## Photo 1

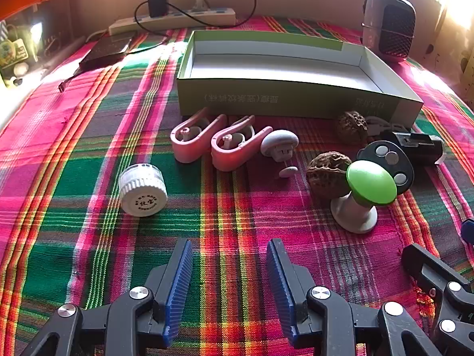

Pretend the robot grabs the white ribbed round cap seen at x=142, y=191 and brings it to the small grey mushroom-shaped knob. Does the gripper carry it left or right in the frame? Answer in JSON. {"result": "right"}
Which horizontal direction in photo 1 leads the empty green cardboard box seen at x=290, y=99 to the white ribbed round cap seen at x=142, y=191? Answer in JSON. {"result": "left"}
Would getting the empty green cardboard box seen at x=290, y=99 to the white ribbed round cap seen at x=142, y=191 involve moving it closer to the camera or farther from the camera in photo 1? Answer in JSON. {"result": "closer"}
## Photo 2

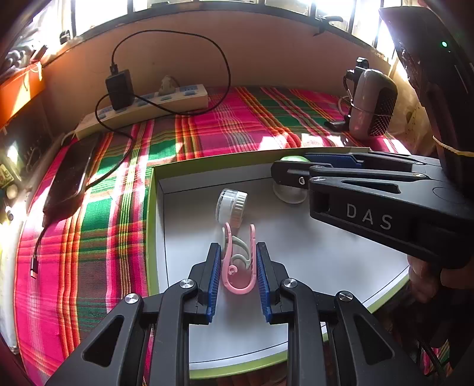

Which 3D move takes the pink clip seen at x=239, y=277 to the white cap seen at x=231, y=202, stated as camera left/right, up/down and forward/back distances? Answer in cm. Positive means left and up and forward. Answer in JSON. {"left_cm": 0.6, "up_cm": 5.1, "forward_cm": 0.8}
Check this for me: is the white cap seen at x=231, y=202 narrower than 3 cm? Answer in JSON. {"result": true}
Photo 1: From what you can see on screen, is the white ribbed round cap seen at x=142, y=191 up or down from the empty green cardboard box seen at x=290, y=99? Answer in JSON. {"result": "down"}
